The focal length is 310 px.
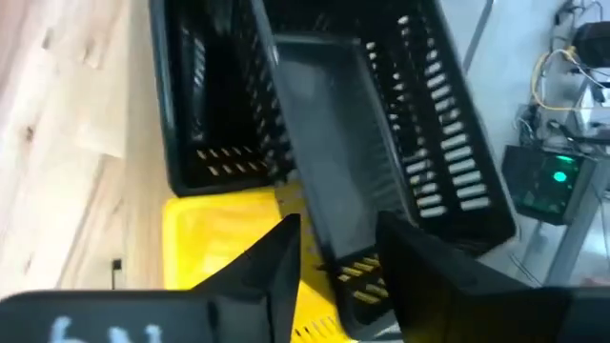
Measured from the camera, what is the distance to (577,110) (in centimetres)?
258.3

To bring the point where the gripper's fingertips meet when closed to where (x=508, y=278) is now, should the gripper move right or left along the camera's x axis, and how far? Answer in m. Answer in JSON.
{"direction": "right", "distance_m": 0.030}

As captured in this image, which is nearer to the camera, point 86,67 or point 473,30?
point 86,67

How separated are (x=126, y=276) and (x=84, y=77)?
0.204 meters

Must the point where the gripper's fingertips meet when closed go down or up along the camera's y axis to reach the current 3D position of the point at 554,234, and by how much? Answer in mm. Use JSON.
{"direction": "down", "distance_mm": 458}

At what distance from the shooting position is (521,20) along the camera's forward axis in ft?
6.806

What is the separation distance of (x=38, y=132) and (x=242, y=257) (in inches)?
11.44

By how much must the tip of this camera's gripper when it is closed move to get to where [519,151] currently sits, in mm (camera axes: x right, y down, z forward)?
(1586, -174, 2203)

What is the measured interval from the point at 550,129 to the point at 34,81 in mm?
3212

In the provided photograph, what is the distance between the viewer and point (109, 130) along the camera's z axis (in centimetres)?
28.6

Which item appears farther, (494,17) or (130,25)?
(494,17)

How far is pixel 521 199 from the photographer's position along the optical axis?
7.341 feet

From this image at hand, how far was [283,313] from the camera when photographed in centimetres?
7.4

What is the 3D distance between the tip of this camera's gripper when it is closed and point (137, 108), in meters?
0.267

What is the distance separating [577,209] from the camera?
2101mm

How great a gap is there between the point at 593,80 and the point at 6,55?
3.631 metres

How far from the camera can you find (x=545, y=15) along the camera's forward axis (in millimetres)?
2215

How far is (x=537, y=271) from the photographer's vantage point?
234.4cm

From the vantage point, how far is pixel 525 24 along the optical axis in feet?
6.919

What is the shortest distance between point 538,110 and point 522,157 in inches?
18.23

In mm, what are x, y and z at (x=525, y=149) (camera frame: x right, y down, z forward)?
(1625, -176, 2292)

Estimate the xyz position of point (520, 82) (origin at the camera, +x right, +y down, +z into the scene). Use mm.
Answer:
(1576, -671, 2271)

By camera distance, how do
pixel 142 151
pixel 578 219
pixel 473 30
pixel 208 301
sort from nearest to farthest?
pixel 208 301 → pixel 142 151 → pixel 473 30 → pixel 578 219

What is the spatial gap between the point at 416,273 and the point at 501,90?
2.549m

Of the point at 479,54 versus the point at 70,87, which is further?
the point at 479,54

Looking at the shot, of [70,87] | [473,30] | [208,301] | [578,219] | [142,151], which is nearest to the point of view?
[208,301]

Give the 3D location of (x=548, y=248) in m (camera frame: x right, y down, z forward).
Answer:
(1.833, 0.579, 2.334)
